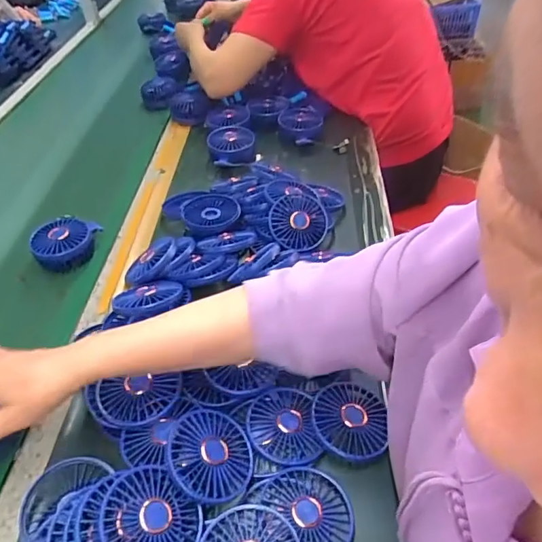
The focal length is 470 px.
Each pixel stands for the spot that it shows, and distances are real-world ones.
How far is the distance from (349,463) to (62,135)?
4.141ft

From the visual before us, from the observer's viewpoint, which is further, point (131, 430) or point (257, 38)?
point (257, 38)

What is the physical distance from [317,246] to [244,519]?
377 mm

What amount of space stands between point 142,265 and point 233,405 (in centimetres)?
24.3

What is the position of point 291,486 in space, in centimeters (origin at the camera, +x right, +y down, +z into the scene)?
(2.0, 20.8, 45.5)

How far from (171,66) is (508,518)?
114.2cm

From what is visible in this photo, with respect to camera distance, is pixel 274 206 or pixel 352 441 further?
pixel 274 206

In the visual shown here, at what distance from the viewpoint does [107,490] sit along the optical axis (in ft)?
1.313

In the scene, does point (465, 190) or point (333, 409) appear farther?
point (465, 190)

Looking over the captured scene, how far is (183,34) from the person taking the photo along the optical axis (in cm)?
104.9

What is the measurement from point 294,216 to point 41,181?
3.144 feet

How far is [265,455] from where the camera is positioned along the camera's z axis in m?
0.469

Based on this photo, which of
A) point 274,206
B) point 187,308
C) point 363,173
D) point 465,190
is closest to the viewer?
point 187,308

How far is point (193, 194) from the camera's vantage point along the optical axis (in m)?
0.782

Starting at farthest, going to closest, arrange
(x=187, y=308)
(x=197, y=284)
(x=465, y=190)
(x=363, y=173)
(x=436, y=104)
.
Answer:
(x=465, y=190) → (x=436, y=104) → (x=363, y=173) → (x=197, y=284) → (x=187, y=308)

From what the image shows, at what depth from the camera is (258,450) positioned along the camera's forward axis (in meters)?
0.472

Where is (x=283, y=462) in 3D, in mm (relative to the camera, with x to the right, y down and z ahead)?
(12, 191, 469)

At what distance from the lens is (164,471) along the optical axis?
0.427 m

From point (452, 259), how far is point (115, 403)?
0.358 metres

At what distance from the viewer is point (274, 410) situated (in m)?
0.505

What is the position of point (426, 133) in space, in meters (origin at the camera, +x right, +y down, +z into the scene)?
(0.337, -0.297, 1.019)

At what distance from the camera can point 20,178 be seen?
1.275 meters

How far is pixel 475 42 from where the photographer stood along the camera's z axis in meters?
2.506
